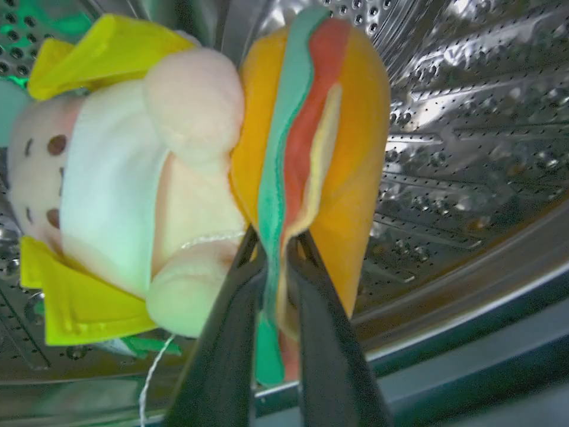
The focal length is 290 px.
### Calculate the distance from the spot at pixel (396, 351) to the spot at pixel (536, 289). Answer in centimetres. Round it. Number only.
6

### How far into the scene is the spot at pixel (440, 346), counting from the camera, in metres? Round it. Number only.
0.12

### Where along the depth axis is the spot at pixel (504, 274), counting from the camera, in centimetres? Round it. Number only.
11

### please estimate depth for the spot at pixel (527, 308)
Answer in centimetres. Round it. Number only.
10

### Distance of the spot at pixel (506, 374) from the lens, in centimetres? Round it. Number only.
10

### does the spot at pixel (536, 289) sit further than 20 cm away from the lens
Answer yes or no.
No

